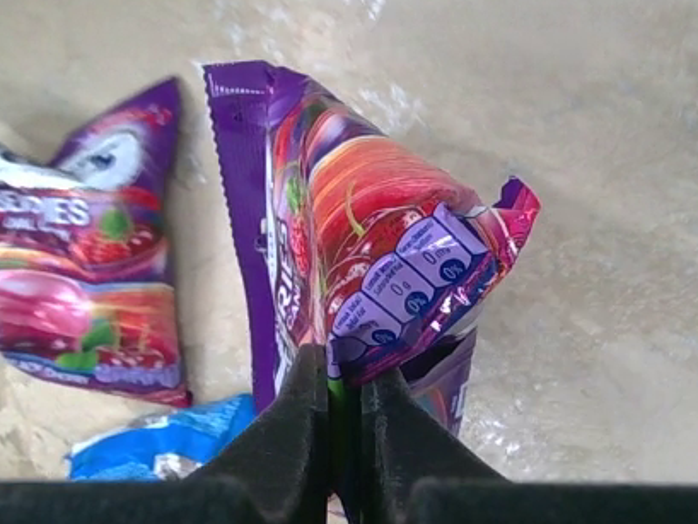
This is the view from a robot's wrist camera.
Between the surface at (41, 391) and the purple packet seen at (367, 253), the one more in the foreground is the purple packet seen at (367, 253).
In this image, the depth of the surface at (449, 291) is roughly 11.7 cm.
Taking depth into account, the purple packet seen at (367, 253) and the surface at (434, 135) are 17.1 cm apart.
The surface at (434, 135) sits 27.9 cm from the camera.
